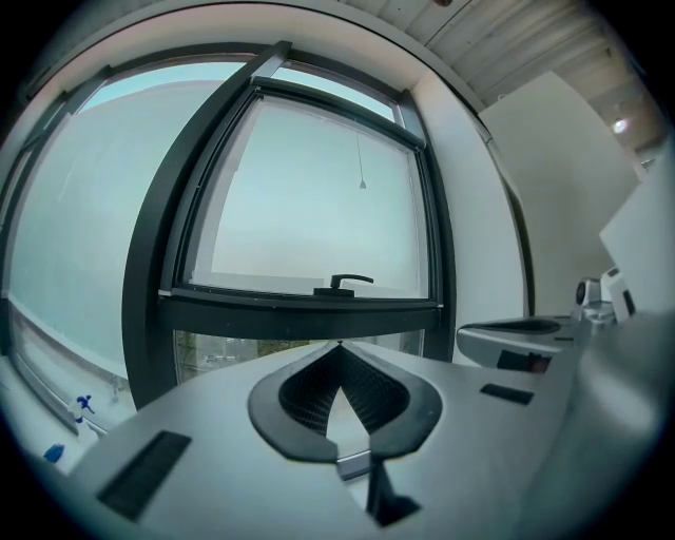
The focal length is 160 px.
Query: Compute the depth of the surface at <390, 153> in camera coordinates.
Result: ~0.671 m.
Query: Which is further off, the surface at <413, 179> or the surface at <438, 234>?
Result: The surface at <413, 179>.
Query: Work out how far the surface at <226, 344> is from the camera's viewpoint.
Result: ~0.342 m.
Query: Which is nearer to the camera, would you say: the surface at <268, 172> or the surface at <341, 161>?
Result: The surface at <268, 172>.
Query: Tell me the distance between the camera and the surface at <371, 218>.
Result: ~0.556 m.
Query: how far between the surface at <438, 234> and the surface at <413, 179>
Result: ~0.314 m.
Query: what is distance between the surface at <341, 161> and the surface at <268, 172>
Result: ~0.277 m.
